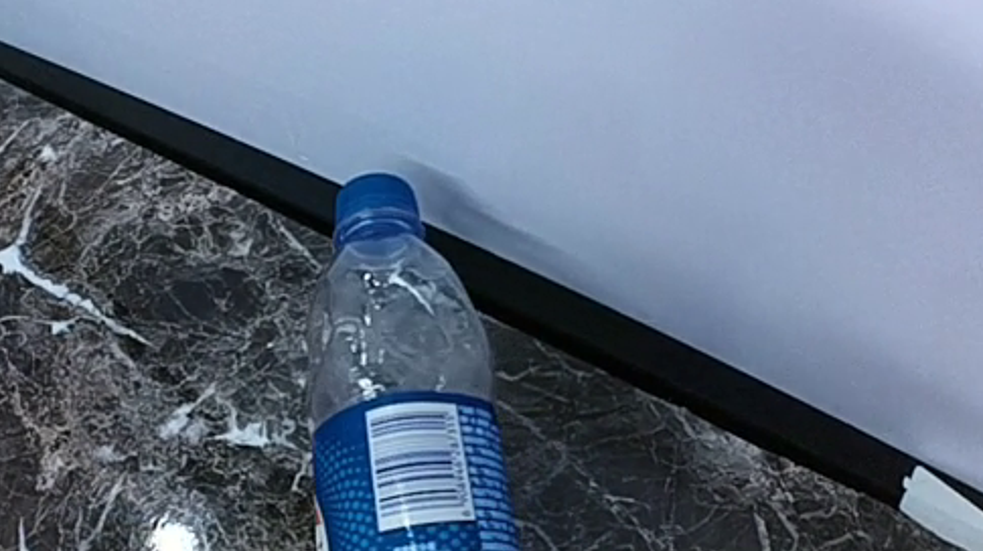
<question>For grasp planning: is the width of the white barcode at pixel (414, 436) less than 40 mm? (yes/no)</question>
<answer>Yes</answer>
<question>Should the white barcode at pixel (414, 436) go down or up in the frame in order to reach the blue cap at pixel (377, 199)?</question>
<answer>Up</answer>
